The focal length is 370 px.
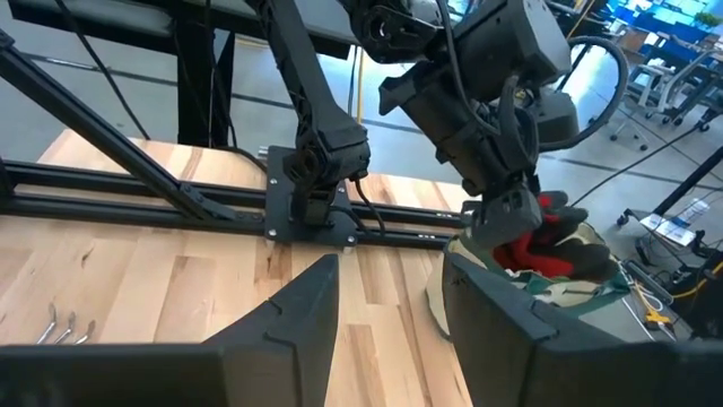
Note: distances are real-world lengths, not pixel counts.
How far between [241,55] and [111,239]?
118.03 inches

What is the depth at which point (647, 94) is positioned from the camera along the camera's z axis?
13.543 ft

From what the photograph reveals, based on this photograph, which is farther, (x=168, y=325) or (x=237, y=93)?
(x=237, y=93)

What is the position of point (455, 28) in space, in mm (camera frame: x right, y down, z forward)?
(78, -142, 294)

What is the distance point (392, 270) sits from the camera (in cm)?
51.5

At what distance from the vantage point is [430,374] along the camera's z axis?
0.413 m

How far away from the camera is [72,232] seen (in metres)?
0.419

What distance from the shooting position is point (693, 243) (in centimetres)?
238.1

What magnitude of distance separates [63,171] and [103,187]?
1.98 inches

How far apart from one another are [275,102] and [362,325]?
2.418 m

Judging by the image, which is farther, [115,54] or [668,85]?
[668,85]

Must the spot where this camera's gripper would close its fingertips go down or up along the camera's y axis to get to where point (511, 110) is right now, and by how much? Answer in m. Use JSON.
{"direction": "up", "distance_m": 0.093}

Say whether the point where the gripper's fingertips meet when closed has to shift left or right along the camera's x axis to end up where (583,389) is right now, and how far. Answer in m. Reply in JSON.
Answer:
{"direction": "right", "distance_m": 0.021}

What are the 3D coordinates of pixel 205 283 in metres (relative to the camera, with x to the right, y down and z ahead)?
(-0.176, 0.089, 0.418)

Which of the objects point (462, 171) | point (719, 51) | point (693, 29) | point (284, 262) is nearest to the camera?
point (462, 171)

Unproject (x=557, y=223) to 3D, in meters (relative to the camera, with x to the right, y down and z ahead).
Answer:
(0.209, 0.019, 0.385)

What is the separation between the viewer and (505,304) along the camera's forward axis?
0.239 feet

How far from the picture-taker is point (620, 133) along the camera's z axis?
4251 mm

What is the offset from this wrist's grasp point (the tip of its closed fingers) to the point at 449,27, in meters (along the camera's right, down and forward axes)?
(0.061, -0.159, 0.181)

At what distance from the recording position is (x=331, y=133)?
42.2 centimetres

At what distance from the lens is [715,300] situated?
1.859 meters

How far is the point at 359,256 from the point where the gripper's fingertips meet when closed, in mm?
415

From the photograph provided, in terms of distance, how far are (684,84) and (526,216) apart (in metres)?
5.428

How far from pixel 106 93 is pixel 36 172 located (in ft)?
6.932

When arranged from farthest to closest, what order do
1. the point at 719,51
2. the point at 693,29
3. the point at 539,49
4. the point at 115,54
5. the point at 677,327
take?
the point at 693,29
the point at 719,51
the point at 115,54
the point at 677,327
the point at 539,49

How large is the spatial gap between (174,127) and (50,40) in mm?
1247
